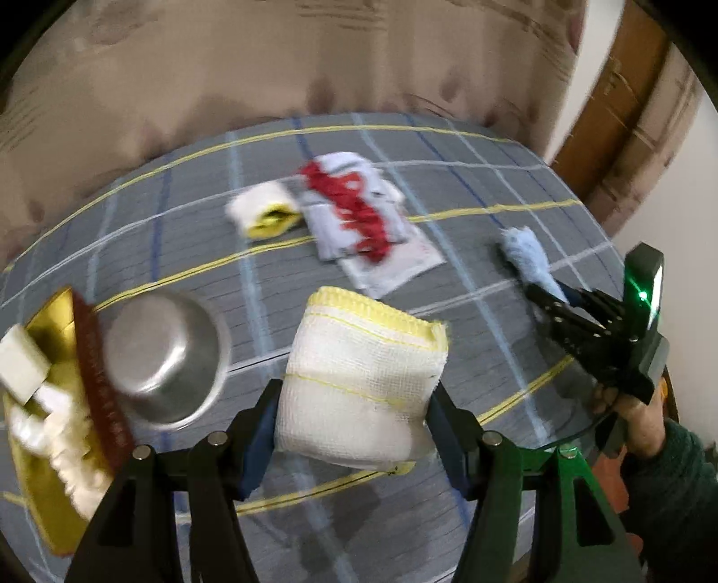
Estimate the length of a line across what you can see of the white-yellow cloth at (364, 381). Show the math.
Physical span ≈ 5.8 cm
Edges: (287, 364), (429, 397)
Span in pixels = sqrt((429 - 287)^2 + (397 - 364)^2) = 146 px
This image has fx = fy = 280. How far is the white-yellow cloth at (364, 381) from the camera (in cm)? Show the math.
Distance = focal length * physical span / span in pixels = 280 * 5.8 / 146 = 11.1 cm
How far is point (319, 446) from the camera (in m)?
0.093
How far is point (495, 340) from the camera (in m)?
0.239
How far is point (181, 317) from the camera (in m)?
0.178
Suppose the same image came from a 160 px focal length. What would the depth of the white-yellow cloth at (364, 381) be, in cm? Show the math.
Distance = focal length * physical span / span in pixels = 160 * 5.8 / 146 = 6.4 cm
